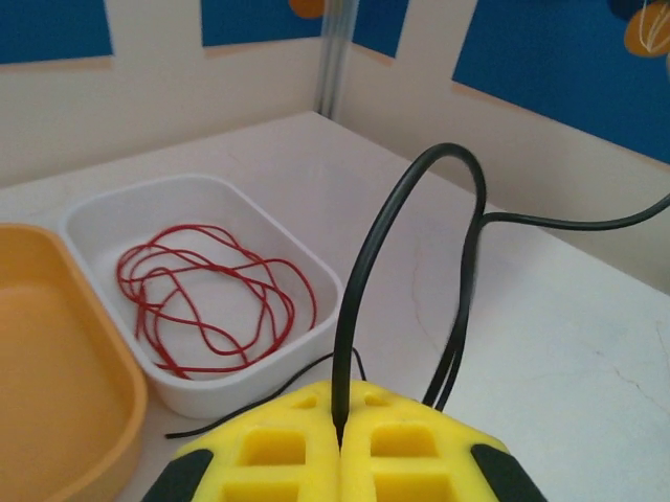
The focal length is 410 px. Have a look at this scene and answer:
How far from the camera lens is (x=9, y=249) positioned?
335mm

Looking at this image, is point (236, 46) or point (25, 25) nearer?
point (25, 25)

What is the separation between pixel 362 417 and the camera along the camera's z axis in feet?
0.241

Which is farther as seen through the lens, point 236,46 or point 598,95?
point 236,46

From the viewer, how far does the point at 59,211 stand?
1.473ft

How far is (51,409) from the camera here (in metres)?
0.285

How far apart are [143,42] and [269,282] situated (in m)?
0.354

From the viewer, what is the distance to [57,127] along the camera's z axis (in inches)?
19.04

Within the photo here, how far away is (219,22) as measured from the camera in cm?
57.3

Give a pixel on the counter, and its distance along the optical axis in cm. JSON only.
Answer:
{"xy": [544, 346], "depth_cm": 41.4}

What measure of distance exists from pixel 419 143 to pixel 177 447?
61.9 cm

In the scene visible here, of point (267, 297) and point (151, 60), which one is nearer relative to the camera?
point (267, 297)

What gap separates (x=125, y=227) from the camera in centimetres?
40.9

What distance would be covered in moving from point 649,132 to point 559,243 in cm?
17.5

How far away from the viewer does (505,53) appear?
59.6cm

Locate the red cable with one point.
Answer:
(210, 298)

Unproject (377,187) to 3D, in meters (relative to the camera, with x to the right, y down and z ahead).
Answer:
(0.061, -0.092, 0.606)

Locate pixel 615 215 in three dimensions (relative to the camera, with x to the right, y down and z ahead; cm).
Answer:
(40.2, -5.0, 58.6)

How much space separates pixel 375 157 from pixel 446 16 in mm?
238
